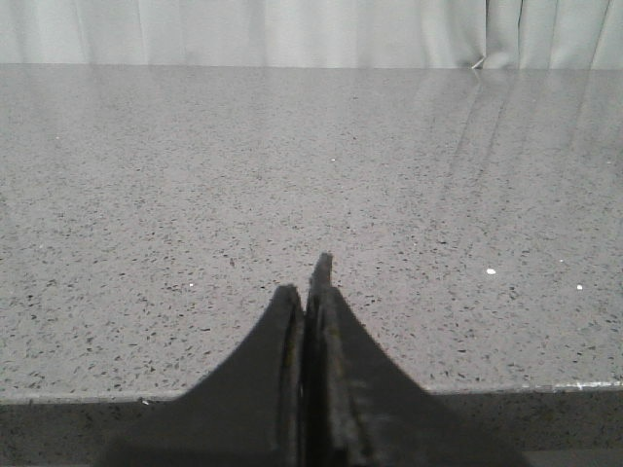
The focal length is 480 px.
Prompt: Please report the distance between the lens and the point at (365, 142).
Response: approx. 447mm

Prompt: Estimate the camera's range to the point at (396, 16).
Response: approx. 731mm

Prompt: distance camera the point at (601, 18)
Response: approx. 742mm

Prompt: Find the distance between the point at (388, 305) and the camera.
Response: approx. 235mm

